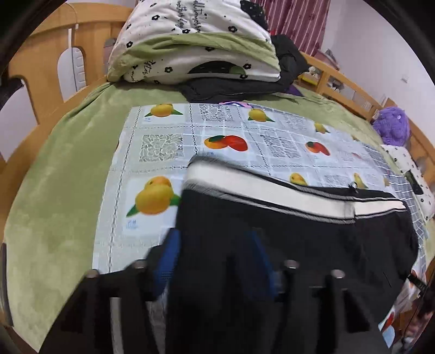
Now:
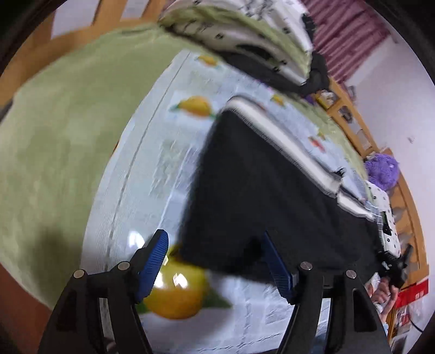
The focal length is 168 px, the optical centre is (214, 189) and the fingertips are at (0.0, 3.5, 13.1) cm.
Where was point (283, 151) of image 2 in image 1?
[269, 206]
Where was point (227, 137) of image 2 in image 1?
[195, 225]
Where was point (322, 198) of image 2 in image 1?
[336, 229]
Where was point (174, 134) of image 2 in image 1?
[138, 251]
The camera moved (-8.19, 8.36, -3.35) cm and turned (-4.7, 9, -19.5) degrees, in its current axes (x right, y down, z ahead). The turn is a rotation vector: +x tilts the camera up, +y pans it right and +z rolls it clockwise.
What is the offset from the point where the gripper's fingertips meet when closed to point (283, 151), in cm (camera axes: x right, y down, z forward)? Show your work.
Same point in image 1: (269, 206)
Lens distortion: small
Without the rotation = (269, 206) rotated by (4.7, -9, 19.5) degrees = (235, 204)
Shift in y = 204 - 151 = 53 px
Pixels from centre = 204 - 189 = 15 px
Depth = (focal length * move down - pixels from centre * move ahead) / shift = (168 * 8.36 - 15 * (-3.35)) / 53 = (1404.48 - (-50.25)) / 53 = 1454.73 / 53 = 27.4 cm
Right of the camera ≈ 12.1 cm
Down from the camera ≈ -6.6 cm
Offset = (right, down, depth) - fingertips = (12.1, -6.6, 27.4) - (0.0, 3.5, 13.1) = (12.1, -10.1, 14.3) cm
Is that point where the fingertips would close? no
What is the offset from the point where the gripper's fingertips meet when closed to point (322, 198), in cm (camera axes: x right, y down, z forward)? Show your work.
Same point in image 1: (336, 229)
Lens distortion: too large to triangulate
Depth ≈ 27.1 cm
Right of the camera ≈ 20.3 cm
Down from the camera ≈ 1.8 cm
Offset = (right, down, depth) - fingertips = (20.3, 1.8, 27.1) - (0.0, 3.5, 13.1) = (20.3, -1.7, 14.0) cm
Is that point where the fingertips would close? no
